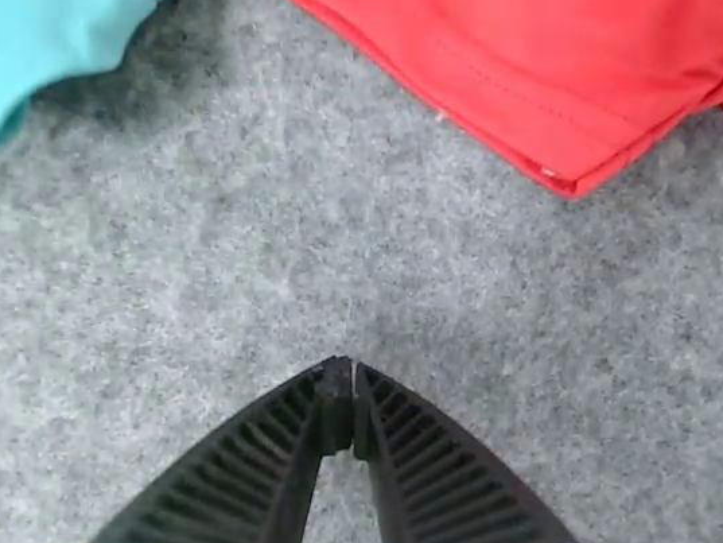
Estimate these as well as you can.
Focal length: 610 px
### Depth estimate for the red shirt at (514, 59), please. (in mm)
133 millimetres

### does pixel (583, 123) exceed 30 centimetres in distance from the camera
No

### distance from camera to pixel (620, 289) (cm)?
13.7 centimetres

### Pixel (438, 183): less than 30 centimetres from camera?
Yes

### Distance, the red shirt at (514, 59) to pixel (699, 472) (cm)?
10.1 centimetres

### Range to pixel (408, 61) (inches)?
5.5 inches

